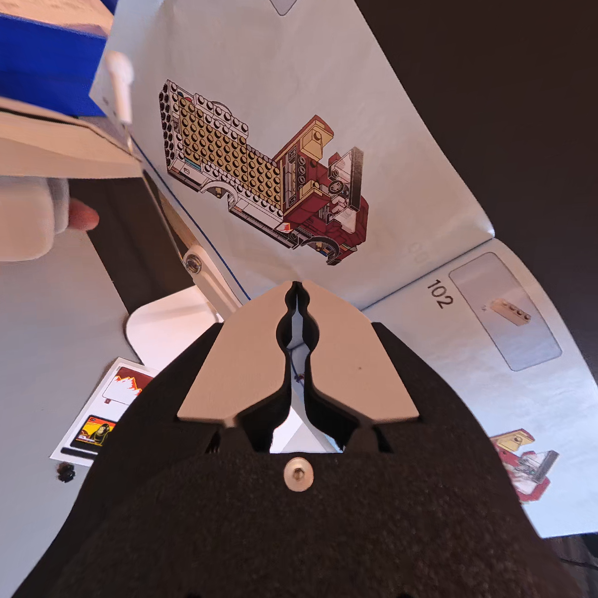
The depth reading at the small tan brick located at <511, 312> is 11.1 cm.
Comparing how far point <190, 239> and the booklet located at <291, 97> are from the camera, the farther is point <190, 239>.
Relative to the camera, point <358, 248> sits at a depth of 12.3 cm.
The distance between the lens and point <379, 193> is 11.2 cm.
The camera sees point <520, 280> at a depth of 10.8 cm.
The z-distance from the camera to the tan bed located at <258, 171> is 12.5 cm.
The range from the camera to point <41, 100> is 26.2 cm.
